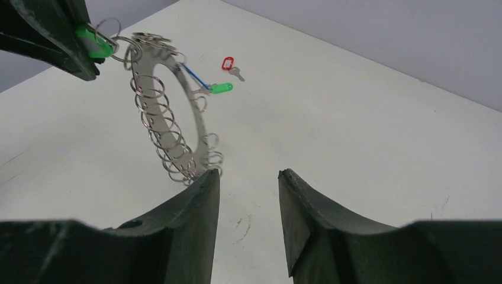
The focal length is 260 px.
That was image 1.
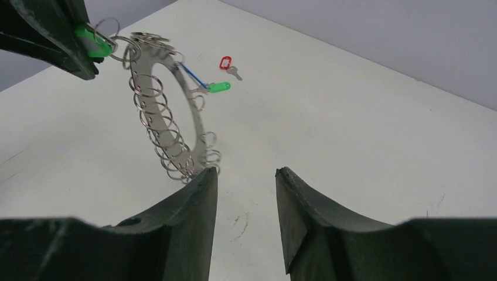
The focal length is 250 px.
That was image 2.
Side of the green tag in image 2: left.
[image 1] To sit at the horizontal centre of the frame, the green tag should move right.
